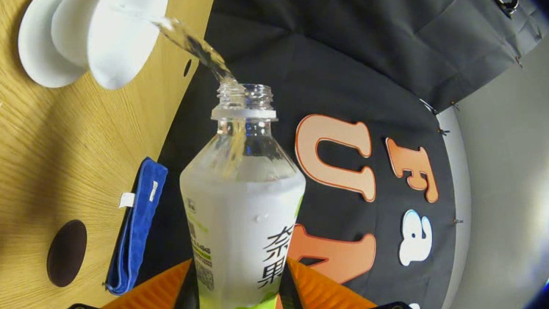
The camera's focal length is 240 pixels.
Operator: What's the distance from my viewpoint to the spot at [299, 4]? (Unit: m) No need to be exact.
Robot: 0.68
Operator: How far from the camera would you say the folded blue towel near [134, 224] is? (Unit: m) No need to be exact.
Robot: 0.34
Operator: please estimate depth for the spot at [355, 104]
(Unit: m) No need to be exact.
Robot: 0.82
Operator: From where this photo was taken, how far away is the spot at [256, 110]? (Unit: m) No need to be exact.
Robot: 0.09
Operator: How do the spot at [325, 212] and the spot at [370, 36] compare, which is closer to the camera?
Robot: spot at [325, 212]
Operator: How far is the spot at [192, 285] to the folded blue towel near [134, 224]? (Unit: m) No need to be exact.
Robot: 0.31
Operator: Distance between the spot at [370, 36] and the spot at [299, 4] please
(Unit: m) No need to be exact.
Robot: 0.32
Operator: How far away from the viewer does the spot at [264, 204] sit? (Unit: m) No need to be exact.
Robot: 0.08
